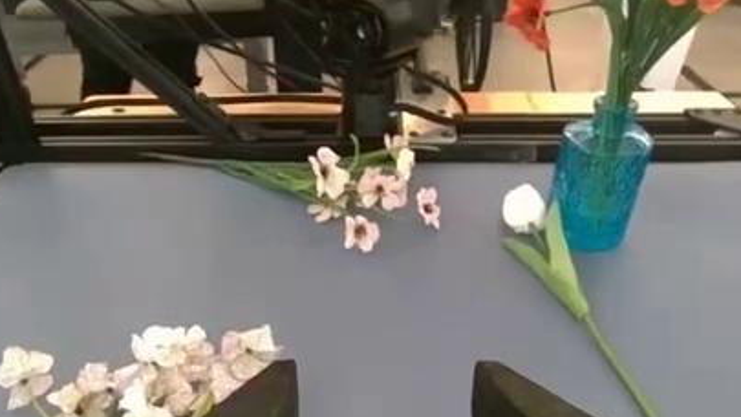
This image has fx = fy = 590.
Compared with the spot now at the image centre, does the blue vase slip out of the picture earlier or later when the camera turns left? earlier
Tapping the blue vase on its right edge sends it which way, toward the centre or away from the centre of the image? toward the centre
